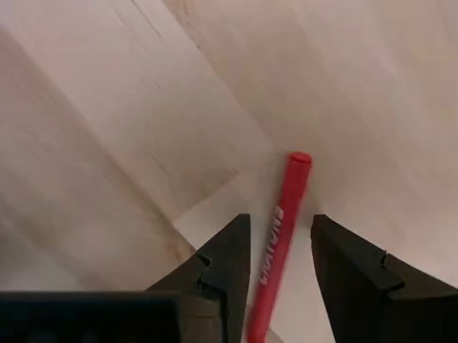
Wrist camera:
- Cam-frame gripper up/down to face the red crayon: up
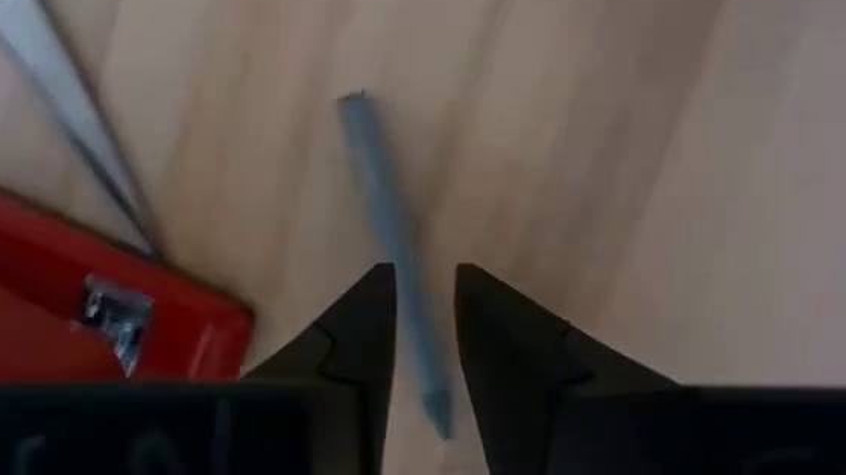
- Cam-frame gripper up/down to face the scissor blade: up
